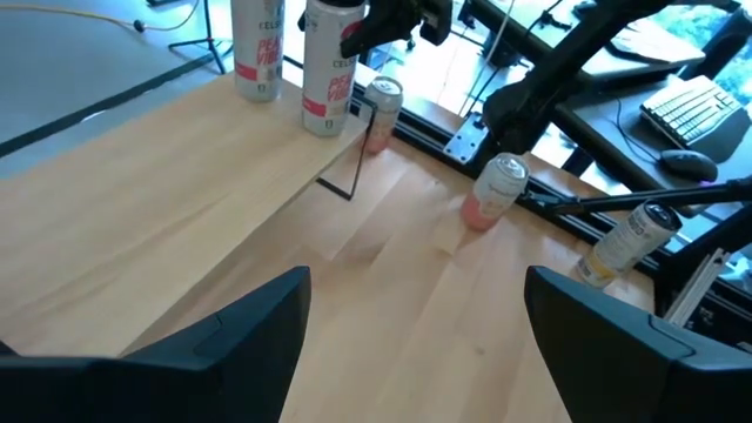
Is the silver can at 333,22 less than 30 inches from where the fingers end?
Yes.
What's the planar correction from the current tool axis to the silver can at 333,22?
Left: 2.2 inches, up: 4.1 inches.
